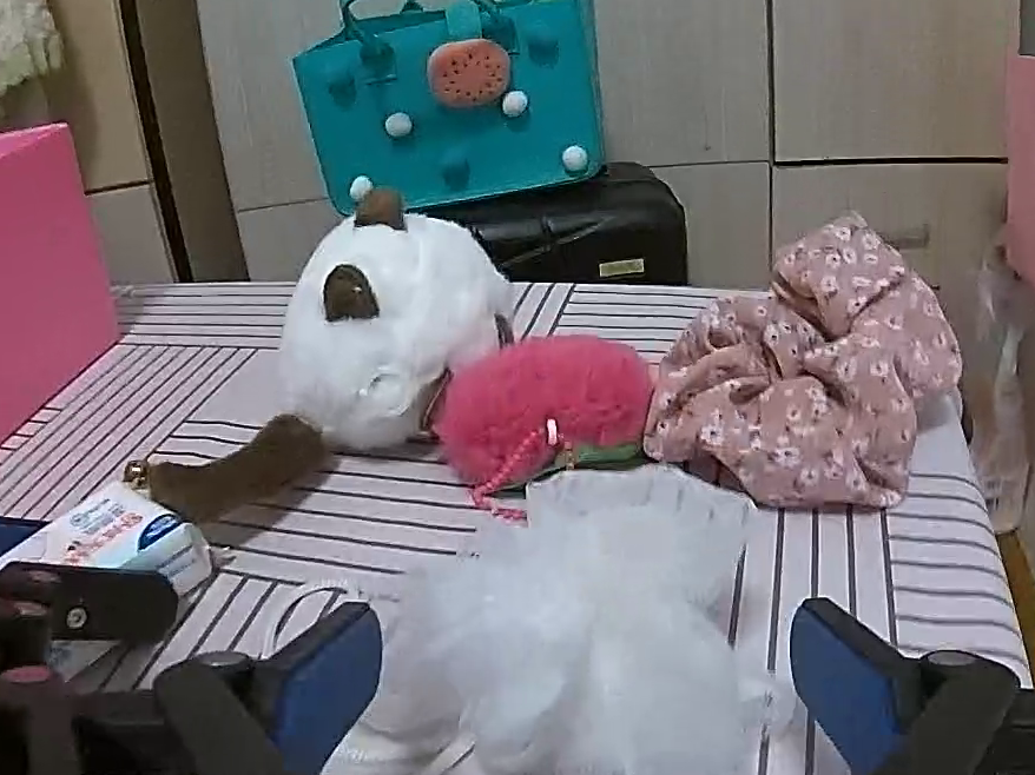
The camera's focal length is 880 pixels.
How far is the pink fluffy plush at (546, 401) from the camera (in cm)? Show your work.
Actual span ≈ 6.6 cm
Edges: (438, 437), (648, 368)
Span in the image = sqrt((648 - 438)^2 + (437 - 368)^2) = 221 px
Depth = focal length * actual span / span in the image = 880 * 6.6 / 221 = 26.3 cm
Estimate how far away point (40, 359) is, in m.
0.332
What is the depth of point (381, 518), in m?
0.259
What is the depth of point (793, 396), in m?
0.247
